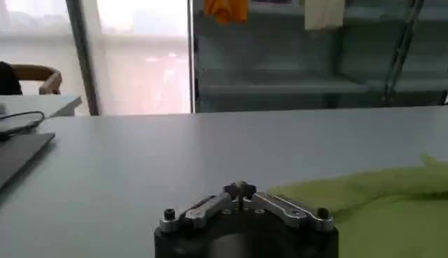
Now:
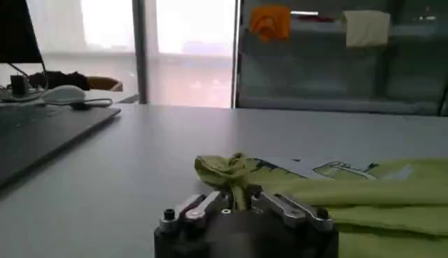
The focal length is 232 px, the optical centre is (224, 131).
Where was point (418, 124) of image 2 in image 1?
[377, 120]
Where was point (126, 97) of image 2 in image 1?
[63, 106]
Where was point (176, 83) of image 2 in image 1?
[126, 69]
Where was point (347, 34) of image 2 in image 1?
[305, 17]
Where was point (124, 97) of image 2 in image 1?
[60, 106]
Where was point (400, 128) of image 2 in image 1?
[363, 128]
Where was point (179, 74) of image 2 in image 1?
[129, 59]
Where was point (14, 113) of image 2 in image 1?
out of view
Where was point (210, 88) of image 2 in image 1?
[166, 73]
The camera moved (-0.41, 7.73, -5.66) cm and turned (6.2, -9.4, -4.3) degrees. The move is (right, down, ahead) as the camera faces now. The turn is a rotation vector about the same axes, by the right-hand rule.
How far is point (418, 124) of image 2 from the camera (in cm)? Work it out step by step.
In image 1: (377, 120)
Lens distortion: small
Corrected for the turn = (377, 120) rotated by (-6.2, 9.4, 4.3) degrees = (439, 160)
Parallax in y = 160 − 124 = 36 px
Pixels from centre = 160 − 131 = 29 px
Depth = (focal length × move down − pixels from centre × move ahead) / parallax = (232 × 7.73 − 29 × (-5.66)) / 36 = (1793.36 − (-164.14)) / 36 = 1957.5 / 36 = 54.4 cm
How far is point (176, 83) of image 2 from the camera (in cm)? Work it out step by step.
In image 1: (126, 69)
Lens distortion: small
Corrected for the turn = (126, 69) rotated by (-6.2, 9.4, 4.3) degrees = (174, 92)
Parallax in y = 92 − 83 = 9 px, too small to triangulate
Depth by eye ≈ 174.1 cm
